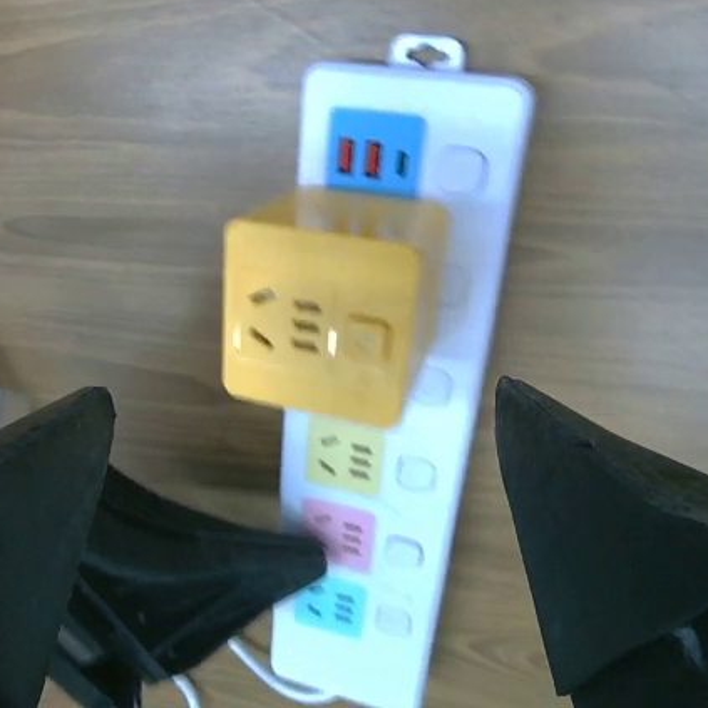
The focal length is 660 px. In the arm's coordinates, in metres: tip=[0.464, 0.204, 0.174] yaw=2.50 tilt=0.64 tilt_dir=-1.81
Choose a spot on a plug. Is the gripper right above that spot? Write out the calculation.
Plug: pixel (325, 303)
Where the gripper would land: (349, 337)
Gap right in the picture: about -0.007 m
Gap up in the picture: about 0.010 m
Picture right, in the arm's axes = (cos(yaw), sin(yaw)) = (cos(2.50), sin(2.50)) = (-0.801, 0.598)
Picture up, in the arm's axes = (-sin(yaw), cos(yaw)) = (-0.598, -0.801)
Move = gap right * picture right + gap up * picture up = -0.007 * (-0.801, 0.598) + 0.010 * (-0.598, -0.801) = (0.000, -0.012) m
Target = tip + move = (0.464, 0.204) + (0.000, -0.012) = (0.464, 0.192) m
Distance to move = sqrt(0.000^2 + (-0.012)^2) = 0.012 m
Lined up (within 0.02 m)? 0.012 < 0.02, so yes
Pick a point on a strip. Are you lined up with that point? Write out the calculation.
Strip: pixel (486, 265)
Where the gripper would land: (349, 337)
Gap right in the picture: about 0.033 m
Gap up in the picture: about 0.009 m
Picture right, in the arm's axes = (cos(yaw), sin(yaw)) = (cos(2.50), sin(2.50)) = (-0.801, 0.598)
Picture up, in the arm's axes = (-sin(yaw), cos(yaw)) = (-0.598, -0.801)
Move = gap right * picture right + gap up * picture up = 0.033 * (-0.801, 0.598) + 0.009 * (-0.598, -0.801) = (-0.032, 0.013) m
Target = tip + move = (0.464, 0.204) + (-0.032, 0.013) = (0.432, 0.217) m
Distance to move = sqrt((-0.032)^2 + 0.013^2) = 0.035 m
Lined up (within 0.02 m)? 0.035 >= 0.02, so no
